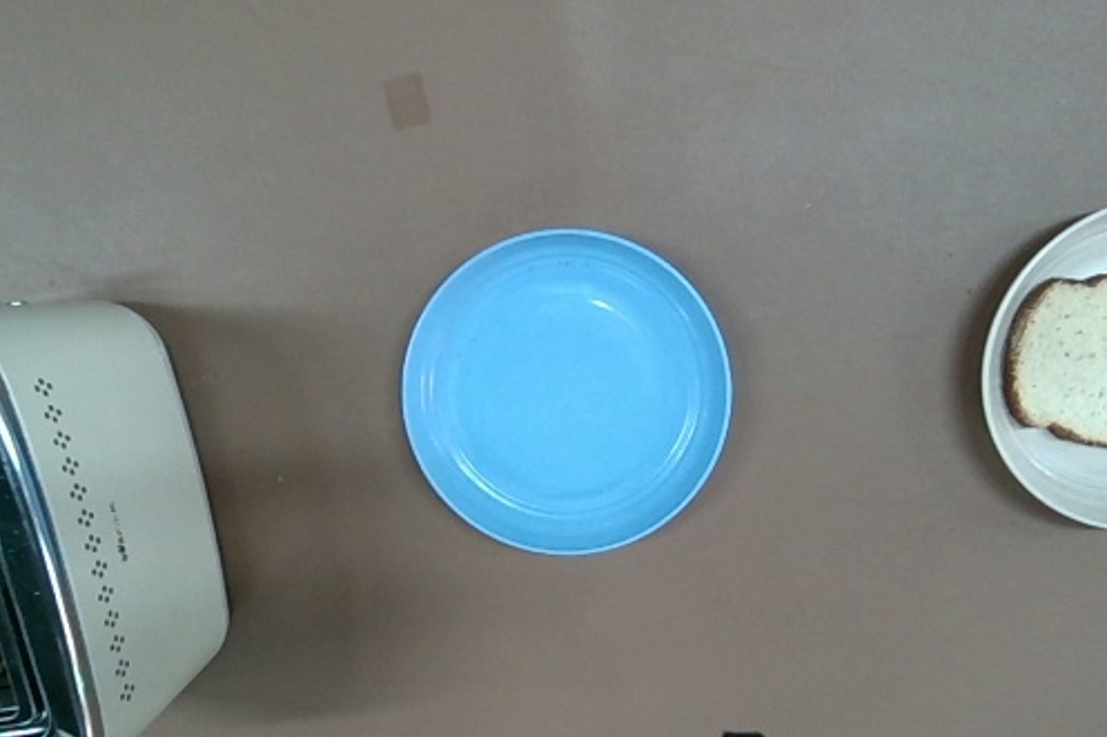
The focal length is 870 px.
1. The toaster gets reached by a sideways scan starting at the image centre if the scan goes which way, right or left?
left
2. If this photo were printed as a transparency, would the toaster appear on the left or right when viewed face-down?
right
